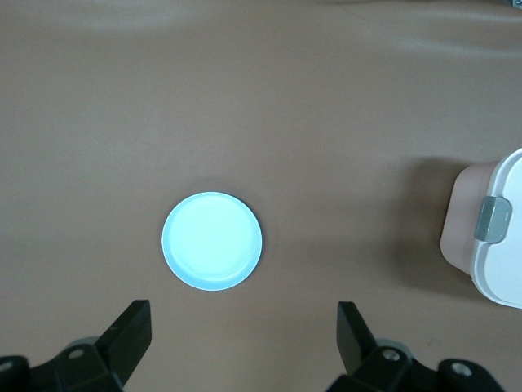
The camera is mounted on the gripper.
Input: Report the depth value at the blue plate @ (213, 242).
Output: 0.602 meters
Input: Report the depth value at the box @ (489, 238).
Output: 0.446 meters
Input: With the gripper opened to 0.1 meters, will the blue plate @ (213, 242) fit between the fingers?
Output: No
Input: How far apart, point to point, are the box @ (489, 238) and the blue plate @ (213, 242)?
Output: 0.447 meters
